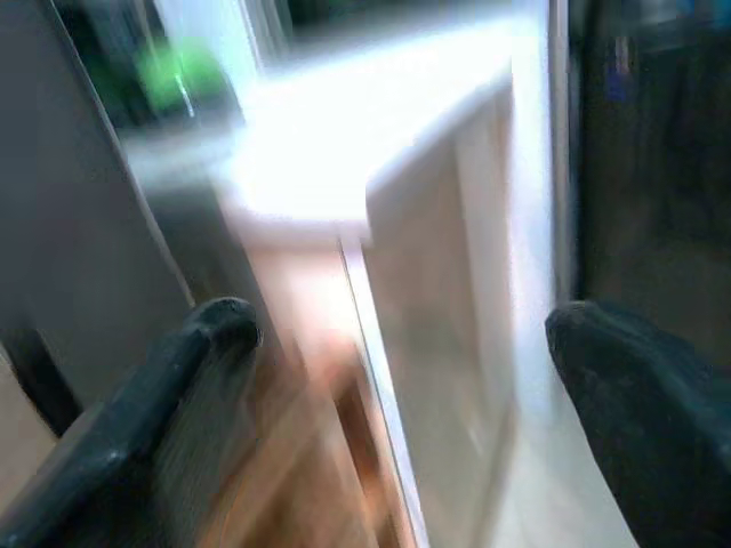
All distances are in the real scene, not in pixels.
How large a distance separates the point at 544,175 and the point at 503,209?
87mm

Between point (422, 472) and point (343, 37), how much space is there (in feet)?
2.394

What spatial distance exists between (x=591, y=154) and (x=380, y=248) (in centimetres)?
66.5

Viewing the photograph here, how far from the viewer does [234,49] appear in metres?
0.880

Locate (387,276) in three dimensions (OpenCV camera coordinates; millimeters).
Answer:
(16, 3, 409)

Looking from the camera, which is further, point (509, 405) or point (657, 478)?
point (509, 405)

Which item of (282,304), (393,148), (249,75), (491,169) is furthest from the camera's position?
(249,75)

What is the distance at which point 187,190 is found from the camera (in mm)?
384

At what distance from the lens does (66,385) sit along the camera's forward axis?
0.662ft

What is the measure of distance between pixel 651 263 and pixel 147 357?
104.0 cm

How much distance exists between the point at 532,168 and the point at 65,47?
0.721m

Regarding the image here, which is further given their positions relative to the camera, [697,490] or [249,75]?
[249,75]

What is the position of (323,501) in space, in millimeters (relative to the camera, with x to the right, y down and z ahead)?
(-46, 232, 471)

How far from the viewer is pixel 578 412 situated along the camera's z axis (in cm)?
9.0

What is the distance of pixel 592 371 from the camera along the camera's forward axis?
83 millimetres

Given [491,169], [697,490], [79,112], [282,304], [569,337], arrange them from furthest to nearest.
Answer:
[491,169] > [282,304] > [79,112] > [569,337] > [697,490]

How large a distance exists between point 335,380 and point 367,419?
70 millimetres

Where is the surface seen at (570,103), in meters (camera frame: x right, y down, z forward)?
(0.366, -0.309, 0.842)

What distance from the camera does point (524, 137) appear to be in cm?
77.1

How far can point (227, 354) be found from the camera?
83mm

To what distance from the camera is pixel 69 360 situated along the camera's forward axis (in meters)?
0.204

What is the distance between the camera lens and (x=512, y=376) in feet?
3.368

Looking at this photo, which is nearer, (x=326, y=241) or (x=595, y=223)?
(x=326, y=241)
